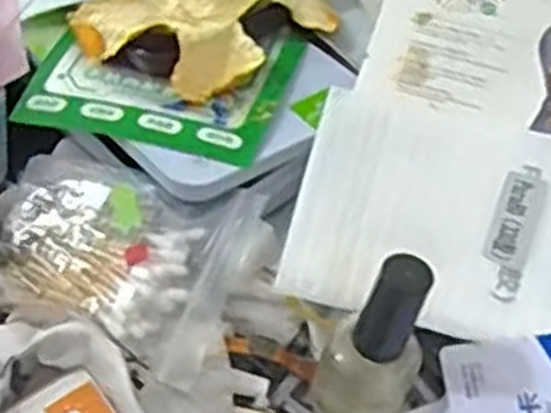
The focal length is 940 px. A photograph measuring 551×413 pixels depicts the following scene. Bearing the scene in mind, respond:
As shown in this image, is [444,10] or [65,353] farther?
[444,10]

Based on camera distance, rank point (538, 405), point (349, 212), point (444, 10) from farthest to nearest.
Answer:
point (444, 10) → point (349, 212) → point (538, 405)

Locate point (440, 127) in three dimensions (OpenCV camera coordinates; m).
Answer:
(0.063, -0.030, 0.364)

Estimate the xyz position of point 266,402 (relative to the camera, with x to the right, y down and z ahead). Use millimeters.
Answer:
(-3, 71, 340)

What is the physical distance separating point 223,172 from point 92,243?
56mm

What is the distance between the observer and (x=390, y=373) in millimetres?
323

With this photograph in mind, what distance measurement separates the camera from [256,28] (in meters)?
0.41

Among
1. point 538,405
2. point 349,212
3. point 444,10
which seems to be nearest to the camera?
point 538,405

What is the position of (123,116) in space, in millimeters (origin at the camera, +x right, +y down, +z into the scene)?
(-59, -35, 360)

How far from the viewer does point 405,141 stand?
36.1cm

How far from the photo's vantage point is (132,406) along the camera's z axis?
1.068ft

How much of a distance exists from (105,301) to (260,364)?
0.211ft

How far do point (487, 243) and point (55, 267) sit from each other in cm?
15.8

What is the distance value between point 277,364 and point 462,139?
0.361 ft

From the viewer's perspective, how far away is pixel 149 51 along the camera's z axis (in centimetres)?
38.1

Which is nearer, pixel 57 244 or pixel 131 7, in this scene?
pixel 57 244

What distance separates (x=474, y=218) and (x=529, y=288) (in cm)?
3.1

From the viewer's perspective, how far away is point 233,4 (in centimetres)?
40.2

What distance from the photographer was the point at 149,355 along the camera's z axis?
0.33 m

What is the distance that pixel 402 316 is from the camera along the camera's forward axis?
0.30 meters

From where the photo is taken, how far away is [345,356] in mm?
324

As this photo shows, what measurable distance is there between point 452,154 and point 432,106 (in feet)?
0.07

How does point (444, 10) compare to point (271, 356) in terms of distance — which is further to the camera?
point (444, 10)
